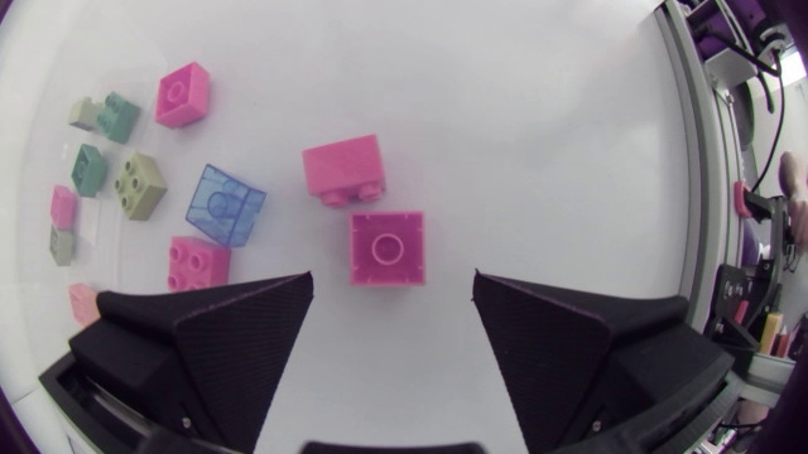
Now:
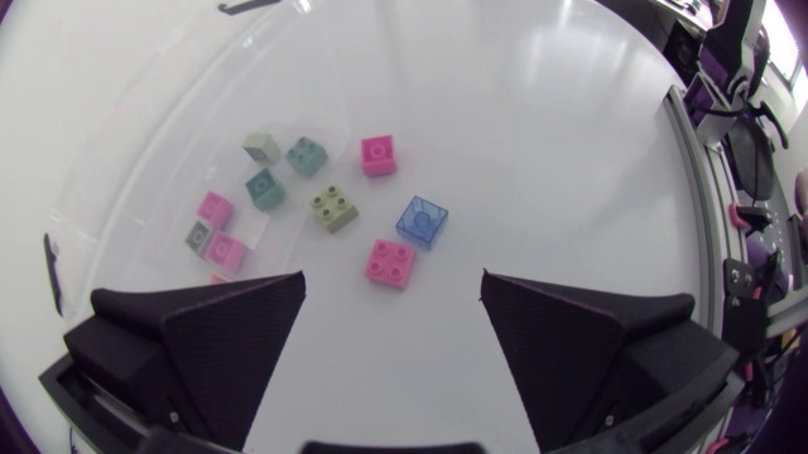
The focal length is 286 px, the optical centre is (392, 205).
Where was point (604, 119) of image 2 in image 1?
[566, 12]
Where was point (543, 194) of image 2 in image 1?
[443, 133]
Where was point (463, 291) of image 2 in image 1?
hidden
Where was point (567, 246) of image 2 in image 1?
[480, 230]
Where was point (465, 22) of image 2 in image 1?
out of view
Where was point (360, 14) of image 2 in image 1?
out of view
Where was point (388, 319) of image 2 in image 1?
hidden
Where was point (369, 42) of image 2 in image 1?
out of view
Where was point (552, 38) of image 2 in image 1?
out of view
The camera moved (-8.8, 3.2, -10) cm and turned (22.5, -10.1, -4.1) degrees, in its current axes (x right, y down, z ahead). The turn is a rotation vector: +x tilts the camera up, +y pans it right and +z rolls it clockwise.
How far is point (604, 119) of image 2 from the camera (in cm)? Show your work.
In image 1: (566, 12)
Lens distortion: too large to triangulate
Estimated depth ~ 27.1 cm
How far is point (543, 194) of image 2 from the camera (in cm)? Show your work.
In image 1: (443, 133)
Lens distortion: too large to triangulate
Estimated depth ~ 24.1 cm
